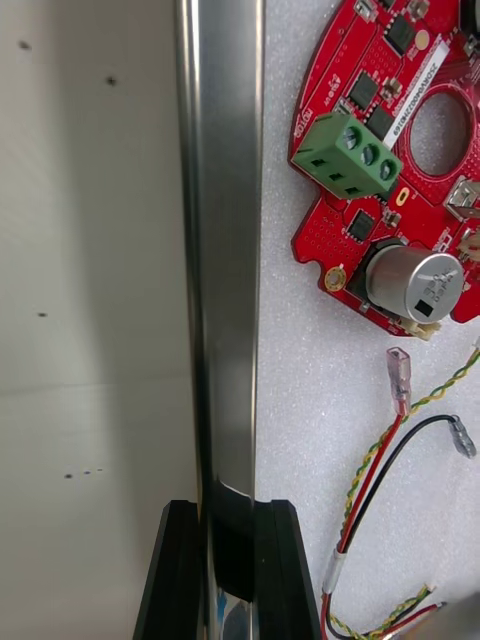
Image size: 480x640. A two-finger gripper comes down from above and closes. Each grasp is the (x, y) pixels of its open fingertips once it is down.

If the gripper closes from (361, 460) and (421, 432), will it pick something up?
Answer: No

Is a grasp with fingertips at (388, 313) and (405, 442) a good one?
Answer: No

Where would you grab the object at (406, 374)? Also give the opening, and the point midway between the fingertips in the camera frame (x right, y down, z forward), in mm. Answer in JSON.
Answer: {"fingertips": [[364, 385], [429, 364]], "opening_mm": 38, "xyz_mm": [81, 27, 191]}

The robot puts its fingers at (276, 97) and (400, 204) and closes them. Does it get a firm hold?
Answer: Yes

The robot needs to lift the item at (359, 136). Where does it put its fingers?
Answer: [[308, 208], [377, 108]]

